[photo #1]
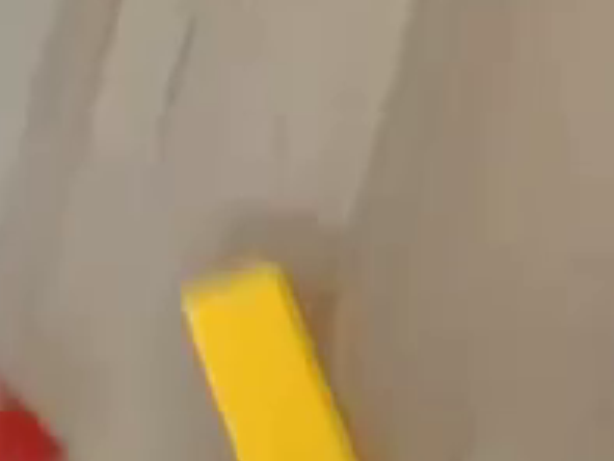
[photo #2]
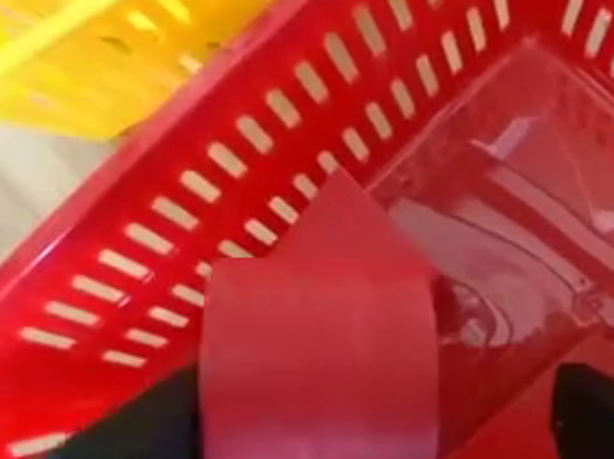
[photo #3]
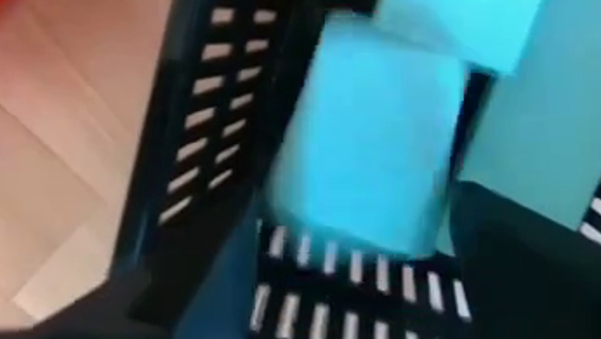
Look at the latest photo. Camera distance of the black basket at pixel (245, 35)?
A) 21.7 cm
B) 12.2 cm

B

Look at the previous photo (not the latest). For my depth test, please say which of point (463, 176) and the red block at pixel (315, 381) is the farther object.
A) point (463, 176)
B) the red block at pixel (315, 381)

A

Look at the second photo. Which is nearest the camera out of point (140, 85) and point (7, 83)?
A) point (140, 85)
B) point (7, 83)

B

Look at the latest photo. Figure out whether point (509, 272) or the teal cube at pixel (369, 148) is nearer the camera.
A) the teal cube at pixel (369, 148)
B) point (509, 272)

B

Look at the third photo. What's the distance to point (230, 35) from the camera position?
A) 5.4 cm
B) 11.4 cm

B

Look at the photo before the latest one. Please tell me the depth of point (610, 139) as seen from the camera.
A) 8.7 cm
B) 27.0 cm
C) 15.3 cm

C

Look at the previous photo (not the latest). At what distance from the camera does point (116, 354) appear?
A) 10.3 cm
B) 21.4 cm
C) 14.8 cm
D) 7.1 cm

C

